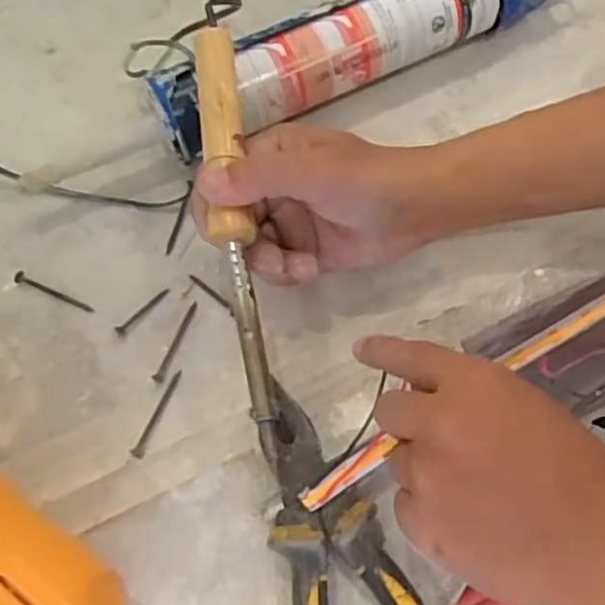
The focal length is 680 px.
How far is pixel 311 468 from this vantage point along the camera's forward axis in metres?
0.313

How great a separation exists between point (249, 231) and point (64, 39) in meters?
0.234

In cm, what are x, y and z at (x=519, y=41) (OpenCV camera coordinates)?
(14.6, -17.5, 44.9)

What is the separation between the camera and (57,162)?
0.400m

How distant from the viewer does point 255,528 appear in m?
0.325

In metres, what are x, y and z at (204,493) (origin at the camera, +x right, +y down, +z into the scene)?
(-0.048, 0.094, 0.332)

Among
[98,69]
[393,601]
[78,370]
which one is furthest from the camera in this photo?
[98,69]

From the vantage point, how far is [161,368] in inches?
14.21

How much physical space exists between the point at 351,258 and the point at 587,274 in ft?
0.443

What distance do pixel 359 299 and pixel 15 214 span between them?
0.681ft

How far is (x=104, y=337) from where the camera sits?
1.213ft

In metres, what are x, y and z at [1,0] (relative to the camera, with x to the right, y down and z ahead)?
(-0.202, -0.203, 0.470)

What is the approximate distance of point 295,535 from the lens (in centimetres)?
29.7

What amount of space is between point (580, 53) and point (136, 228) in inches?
12.24

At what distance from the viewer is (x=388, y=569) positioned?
294 millimetres

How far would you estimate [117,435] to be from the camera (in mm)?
347

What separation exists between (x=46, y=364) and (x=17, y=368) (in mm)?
14

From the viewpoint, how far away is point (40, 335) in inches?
14.64

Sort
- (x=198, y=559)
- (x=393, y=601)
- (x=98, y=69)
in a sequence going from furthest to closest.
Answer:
1. (x=98, y=69)
2. (x=198, y=559)
3. (x=393, y=601)

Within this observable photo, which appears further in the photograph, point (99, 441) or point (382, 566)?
point (99, 441)

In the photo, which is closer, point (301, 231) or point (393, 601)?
point (393, 601)

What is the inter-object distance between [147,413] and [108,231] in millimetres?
114

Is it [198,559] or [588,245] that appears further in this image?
[588,245]
